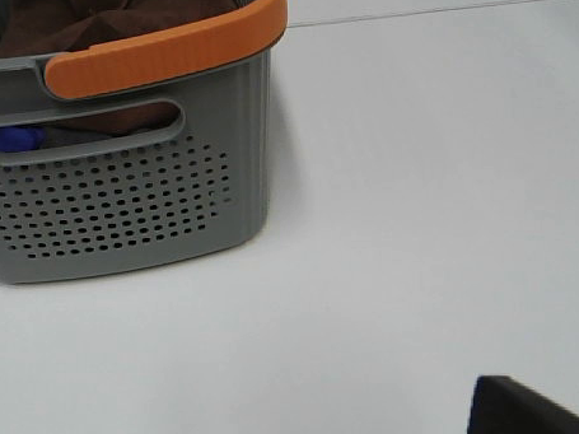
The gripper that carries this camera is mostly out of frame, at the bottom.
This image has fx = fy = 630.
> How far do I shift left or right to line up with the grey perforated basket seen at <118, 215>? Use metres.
0.061 m left, approximately.
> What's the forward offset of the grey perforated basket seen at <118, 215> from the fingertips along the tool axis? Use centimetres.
The grey perforated basket seen at <118, 215>: 30.7 cm.
